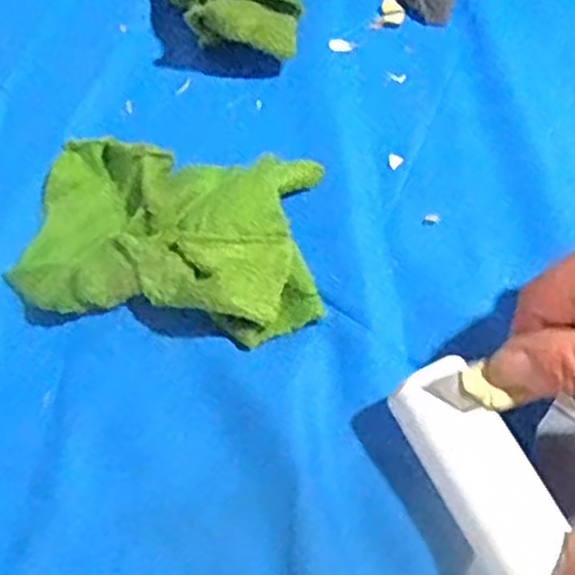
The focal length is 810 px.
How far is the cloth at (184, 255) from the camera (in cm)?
35.1
